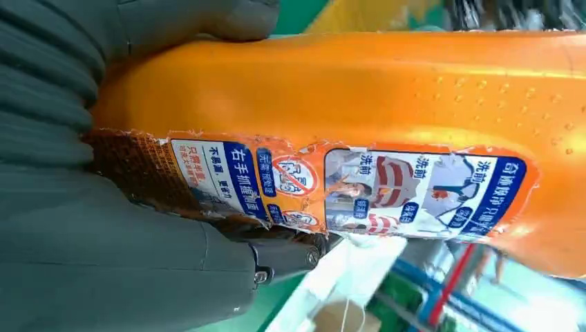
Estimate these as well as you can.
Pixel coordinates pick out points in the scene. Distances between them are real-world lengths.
Checking: how far is point (472, 68) from point (363, 256)? Roughly is fine. Spell it out.
eighty centimetres
For the log: distance between point (339, 263) and point (353, 254)? Roughly is fine. Spell it out.
six centimetres
What's the distance from my viewpoint to point (350, 260)? Roughly is fine. Spell it out.
seventy-six centimetres
Are the camera and point (363, 256) more than 60 centimetres apart? Return a boolean.
true
Let me know the depth of point (333, 265). Roughly is fine. Spell it out.
seventy-one centimetres
distance from camera to point (339, 263)? Roughly is fine. Spell it out.
seventy-three centimetres
which is nearer, point (472, 68) or point (353, 254)
point (472, 68)
Say the depth of point (316, 287). Roughly is fine. Spell it out.
sixty-nine centimetres
